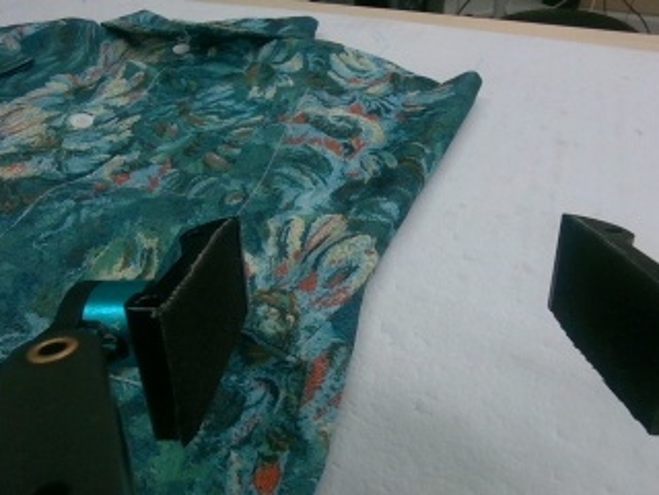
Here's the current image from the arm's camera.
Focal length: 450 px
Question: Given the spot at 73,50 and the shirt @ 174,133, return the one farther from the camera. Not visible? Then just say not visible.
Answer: The spot at 73,50.

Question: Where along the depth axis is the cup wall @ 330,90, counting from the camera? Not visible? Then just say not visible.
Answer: not visible

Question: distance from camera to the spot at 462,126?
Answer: ~25.1 cm.

